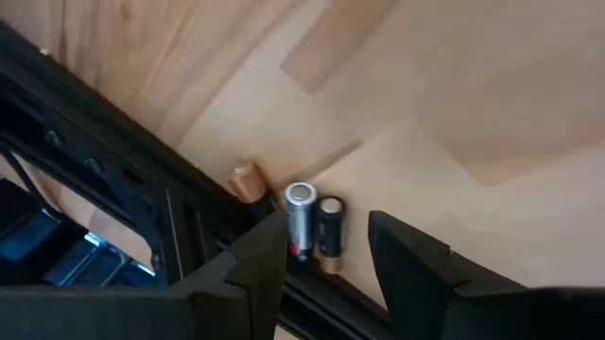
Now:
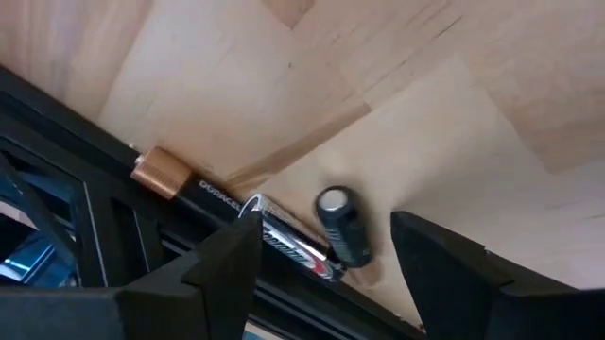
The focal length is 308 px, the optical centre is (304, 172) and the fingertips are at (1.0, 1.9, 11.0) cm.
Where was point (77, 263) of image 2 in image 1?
[162, 250]
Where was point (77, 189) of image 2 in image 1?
[161, 193]
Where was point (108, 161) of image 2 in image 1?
[182, 175]
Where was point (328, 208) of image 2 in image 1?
[327, 210]
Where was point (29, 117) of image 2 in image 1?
[134, 144]
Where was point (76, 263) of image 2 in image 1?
[160, 247]
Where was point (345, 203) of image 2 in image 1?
[339, 210]
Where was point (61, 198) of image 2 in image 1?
[146, 200]
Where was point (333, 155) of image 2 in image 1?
[337, 173]
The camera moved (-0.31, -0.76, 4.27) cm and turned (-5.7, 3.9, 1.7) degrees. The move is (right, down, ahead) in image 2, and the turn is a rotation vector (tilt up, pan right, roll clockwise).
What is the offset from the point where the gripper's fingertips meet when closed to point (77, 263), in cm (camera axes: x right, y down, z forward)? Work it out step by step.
Same point in image 1: (162, 250)
Lens distortion: small
Corrected for the turn = (162, 250) rotated by (5.7, -3.9, -1.7) degrees = (141, 225)
Disparity in x = 141 - 77 = 64 px
Pixels from centre = 141 - 304 = -163 px
Depth = (focal length * move right - pixels from centre * move ahead) / disparity = (308 * (-0.31) - (-163) * 4.27) / 64 = (-95.48 - (-696.01)) / 64 = 600.53 / 64 = 9.4 cm
Right of the camera = (x - centre x) * depth / focal length = (77 - 304) * 9.4 / 308 = -6.9 cm
Down from the camera = (y - centre y) * depth / focal length = (263 - 172) * 9.4 / 308 = 2.8 cm
From the fingertips = (right, down, depth) - fingertips = (-6.9, 2.8, 9.4) - (1.0, 1.9, 11.0) = (-7.9, 0.9, -1.6) cm
Is that point where the fingertips would close? no
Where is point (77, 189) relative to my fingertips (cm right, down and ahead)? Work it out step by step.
Same point in image 1: (161, 193)
Lens distortion: small
Corrected for the turn = (161, 193) rotated by (5.7, -3.9, -1.7) degrees = (135, 167)
Disparity in x = 135 - 77 = 58 px
Pixels from centre = 135 - 304 = -169 px
Depth = (focal length * move right - pixels from centre * move ahead) / disparity = (308 * (-0.31) - (-169) * 4.27) / 58 = (-95.48 - (-721.63)) / 58 = 626.15 / 58 = 10.8 cm
Right of the camera = (x - centre x) * depth / focal length = (77 - 304) * 10.8 / 308 = -8.0 cm
Down from the camera = (y - centre y) * depth / focal length = (189 - 172) * 10.8 / 308 = 0.6 cm
From the fingertips = (right, down, depth) - fingertips = (-8.0, 0.6, 10.8) - (1.0, 1.9, 11.0) = (-9.0, -1.3, -0.2) cm
Is that point where the fingertips would close? no
